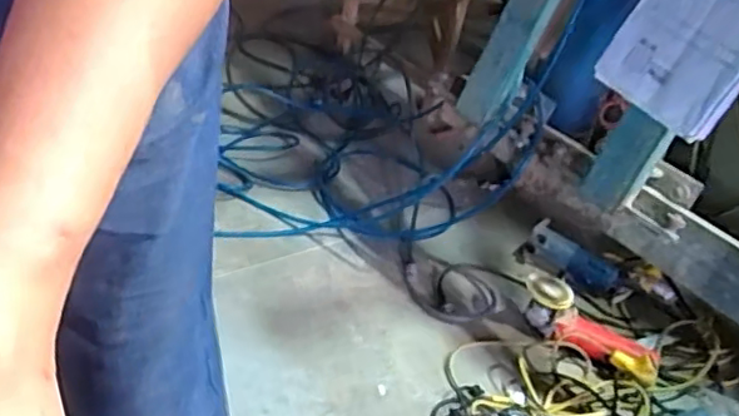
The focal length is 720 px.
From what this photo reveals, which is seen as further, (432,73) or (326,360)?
(432,73)

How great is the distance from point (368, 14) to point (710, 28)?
1.324m

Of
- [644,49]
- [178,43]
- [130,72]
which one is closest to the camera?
[130,72]

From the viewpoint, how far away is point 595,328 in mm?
1421

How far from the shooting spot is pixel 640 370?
1336 mm

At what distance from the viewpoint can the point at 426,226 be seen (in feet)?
5.920

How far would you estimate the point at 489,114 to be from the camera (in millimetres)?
1334

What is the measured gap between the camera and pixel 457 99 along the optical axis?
55.10 inches

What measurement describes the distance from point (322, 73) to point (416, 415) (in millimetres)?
1222

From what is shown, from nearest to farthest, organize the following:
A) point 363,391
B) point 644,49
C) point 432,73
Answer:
point 644,49
point 363,391
point 432,73

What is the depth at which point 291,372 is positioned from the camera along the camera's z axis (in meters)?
1.283

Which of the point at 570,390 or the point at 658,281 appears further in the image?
the point at 658,281

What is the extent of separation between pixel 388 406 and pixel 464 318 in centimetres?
30.6

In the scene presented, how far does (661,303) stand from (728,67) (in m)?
0.661

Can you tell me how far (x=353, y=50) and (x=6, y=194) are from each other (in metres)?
2.171

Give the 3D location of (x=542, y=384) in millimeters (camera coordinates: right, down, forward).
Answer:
(319, 324, 1338)

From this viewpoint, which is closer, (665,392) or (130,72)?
(130,72)

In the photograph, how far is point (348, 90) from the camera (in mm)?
2118

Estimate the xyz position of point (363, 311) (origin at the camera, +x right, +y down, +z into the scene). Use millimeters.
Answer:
(-12, 212, 1474)

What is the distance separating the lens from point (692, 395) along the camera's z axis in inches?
50.40

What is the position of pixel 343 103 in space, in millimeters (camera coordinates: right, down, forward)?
(-76, -308, 2103)

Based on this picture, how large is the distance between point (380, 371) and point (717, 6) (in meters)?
0.808

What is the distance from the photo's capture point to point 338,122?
2.081m
